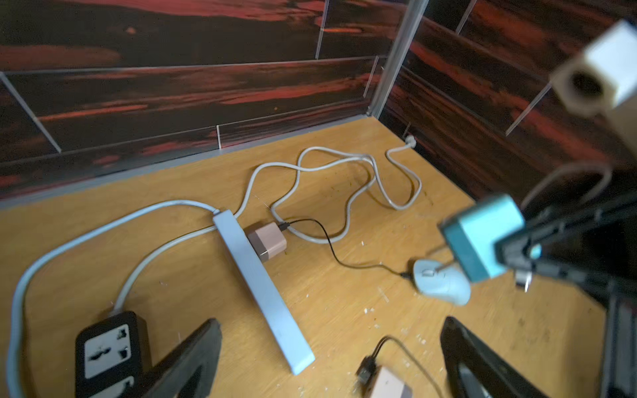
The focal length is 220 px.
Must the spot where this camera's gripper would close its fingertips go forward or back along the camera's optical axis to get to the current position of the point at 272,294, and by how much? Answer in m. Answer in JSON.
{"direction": "forward", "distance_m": 0.181}

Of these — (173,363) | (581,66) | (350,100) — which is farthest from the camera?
(350,100)

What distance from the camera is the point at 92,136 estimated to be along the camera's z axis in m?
0.33

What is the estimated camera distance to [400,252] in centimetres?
42.2

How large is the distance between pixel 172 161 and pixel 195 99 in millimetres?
121

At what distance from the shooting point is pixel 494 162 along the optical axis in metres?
0.55

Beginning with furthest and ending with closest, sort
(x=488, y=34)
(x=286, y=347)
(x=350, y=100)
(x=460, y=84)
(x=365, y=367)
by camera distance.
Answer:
1. (x=350, y=100)
2. (x=460, y=84)
3. (x=488, y=34)
4. (x=365, y=367)
5. (x=286, y=347)

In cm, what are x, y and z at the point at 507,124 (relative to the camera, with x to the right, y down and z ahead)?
(40.8, -16.2, 50.4)

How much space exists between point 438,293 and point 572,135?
0.41 metres

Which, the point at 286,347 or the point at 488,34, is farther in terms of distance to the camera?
the point at 488,34

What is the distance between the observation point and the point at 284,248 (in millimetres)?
337

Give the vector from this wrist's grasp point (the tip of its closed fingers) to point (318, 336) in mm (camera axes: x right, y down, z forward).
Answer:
(-12, 121, 207)

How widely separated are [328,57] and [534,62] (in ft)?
1.35

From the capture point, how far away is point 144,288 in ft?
0.94

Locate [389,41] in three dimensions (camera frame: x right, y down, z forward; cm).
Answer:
(16.5, -39.0, 58.2)

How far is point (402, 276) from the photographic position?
0.39 m

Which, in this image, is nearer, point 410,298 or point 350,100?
point 410,298

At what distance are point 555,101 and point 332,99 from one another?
46.5 centimetres

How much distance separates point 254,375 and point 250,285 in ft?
0.31

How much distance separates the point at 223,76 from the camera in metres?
0.38

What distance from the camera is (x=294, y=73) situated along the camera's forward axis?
46.7cm

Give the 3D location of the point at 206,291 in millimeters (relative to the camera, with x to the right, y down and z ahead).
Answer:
(-162, 114, 301)

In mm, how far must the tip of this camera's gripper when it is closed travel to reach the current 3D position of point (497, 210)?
116

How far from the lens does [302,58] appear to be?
0.46m

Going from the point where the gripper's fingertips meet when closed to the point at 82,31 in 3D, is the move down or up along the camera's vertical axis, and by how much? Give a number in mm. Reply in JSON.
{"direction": "up", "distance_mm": 234}

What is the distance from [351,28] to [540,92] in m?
0.40

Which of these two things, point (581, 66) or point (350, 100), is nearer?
point (581, 66)
